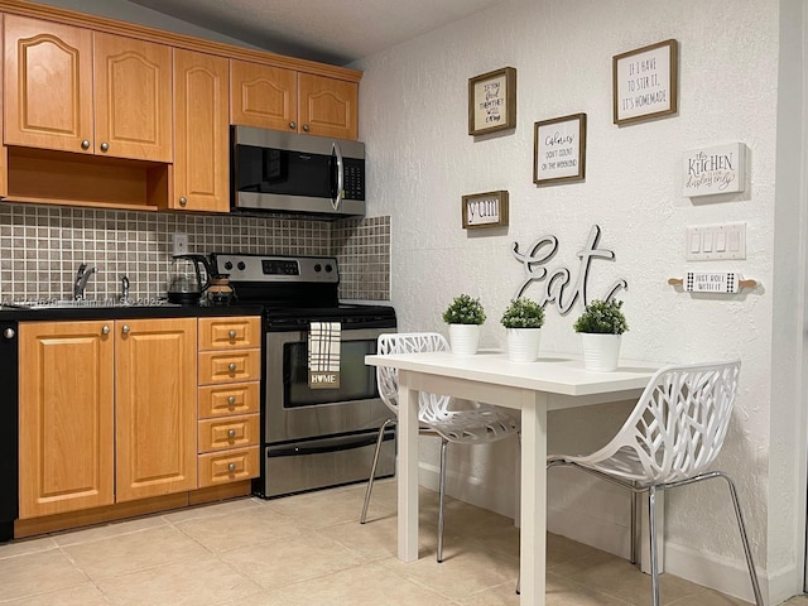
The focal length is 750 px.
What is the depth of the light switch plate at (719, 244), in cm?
243.4
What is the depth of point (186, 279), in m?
3.805
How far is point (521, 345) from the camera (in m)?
2.547
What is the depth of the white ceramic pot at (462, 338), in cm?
277.3
